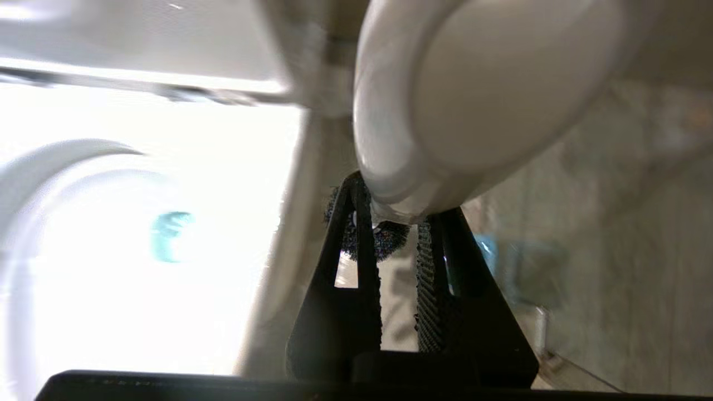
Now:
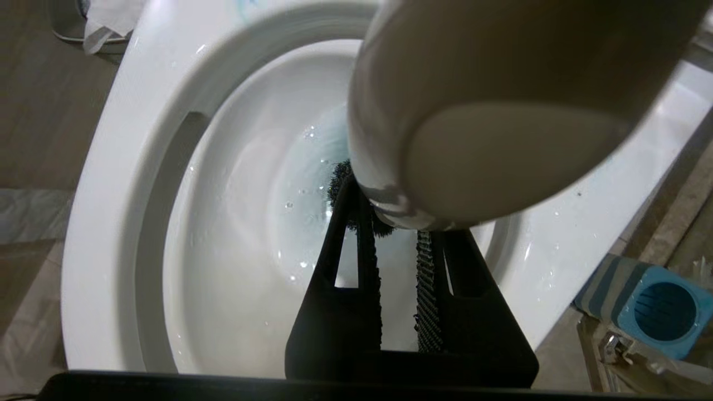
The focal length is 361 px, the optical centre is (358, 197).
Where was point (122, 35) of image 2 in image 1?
out of view
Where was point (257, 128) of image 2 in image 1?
[60, 247]
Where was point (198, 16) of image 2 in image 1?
out of view
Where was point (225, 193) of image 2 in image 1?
[49, 305]
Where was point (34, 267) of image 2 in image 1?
out of view
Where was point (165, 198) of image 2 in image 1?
out of view
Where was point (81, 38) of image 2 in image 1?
out of view
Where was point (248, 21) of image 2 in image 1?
out of view
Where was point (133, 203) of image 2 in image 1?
out of view
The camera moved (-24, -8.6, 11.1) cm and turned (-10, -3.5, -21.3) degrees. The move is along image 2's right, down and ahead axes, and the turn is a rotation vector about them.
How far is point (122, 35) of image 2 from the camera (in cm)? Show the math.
In image 1: out of view, so can't triangulate
Depth ≈ 36.9 cm
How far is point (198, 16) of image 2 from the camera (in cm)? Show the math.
In image 1: out of view, so can't triangulate
Depth ≈ 26.0 cm
